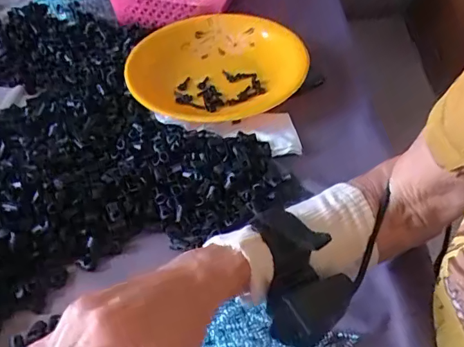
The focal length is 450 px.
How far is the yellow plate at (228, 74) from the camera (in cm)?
62.6
